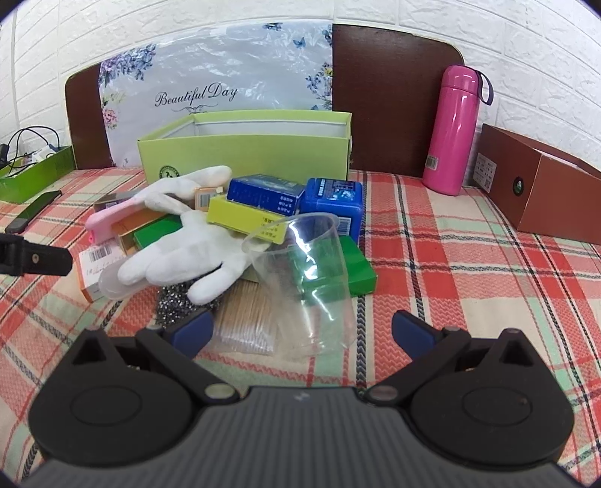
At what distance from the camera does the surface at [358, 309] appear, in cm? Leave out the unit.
21.5
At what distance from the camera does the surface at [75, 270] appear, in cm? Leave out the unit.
23.7
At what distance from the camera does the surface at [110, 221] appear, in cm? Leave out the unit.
21.7
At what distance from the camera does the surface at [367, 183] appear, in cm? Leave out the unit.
39.3
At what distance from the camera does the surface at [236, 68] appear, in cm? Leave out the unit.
38.4
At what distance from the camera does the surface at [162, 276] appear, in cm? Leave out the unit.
15.4
